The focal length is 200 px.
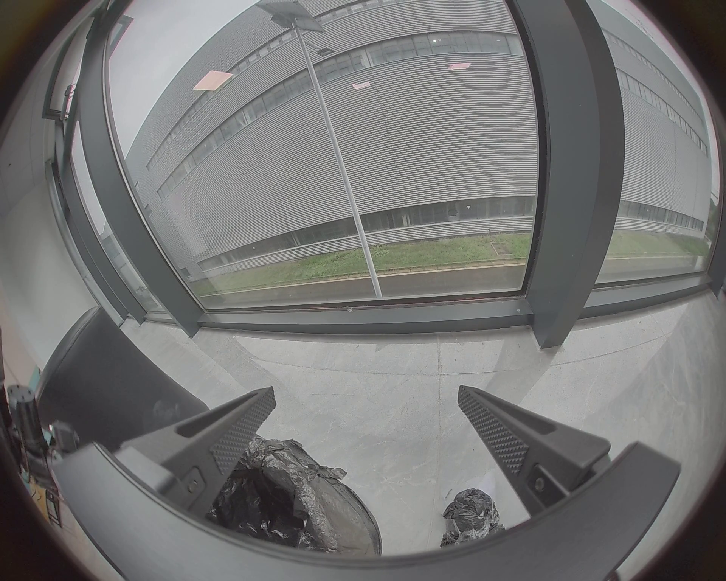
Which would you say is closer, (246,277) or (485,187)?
(485,187)

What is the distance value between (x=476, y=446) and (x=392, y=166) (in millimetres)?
563

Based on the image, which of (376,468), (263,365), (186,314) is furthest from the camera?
(186,314)

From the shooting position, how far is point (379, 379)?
43.6 cm

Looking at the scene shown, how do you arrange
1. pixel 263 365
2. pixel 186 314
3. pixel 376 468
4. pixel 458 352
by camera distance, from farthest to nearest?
pixel 186 314 > pixel 263 365 > pixel 458 352 > pixel 376 468

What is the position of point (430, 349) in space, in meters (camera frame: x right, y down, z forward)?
(0.169, 0.141, 0.457)

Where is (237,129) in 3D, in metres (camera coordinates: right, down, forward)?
(-0.301, -0.391, 0.340)

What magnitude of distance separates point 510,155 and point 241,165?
1.988ft

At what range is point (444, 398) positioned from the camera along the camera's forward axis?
14.19 inches

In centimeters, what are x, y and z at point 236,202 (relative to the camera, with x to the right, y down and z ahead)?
(-35.5, -25.4, 46.9)

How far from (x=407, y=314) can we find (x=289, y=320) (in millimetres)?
384

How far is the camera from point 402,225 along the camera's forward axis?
42.1 centimetres

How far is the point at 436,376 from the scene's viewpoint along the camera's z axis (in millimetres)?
402

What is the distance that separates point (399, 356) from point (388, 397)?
4.17 inches

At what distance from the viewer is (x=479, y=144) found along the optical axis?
277 mm

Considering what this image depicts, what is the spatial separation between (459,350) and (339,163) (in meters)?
0.496

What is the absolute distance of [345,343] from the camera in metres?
0.549

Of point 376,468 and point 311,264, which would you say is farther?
point 311,264

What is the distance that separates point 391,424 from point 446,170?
51.5 cm

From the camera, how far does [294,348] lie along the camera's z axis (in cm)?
58.8

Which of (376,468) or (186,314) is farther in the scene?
(186,314)

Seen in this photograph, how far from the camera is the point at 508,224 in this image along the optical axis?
0.352 meters

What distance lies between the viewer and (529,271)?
1.252 feet
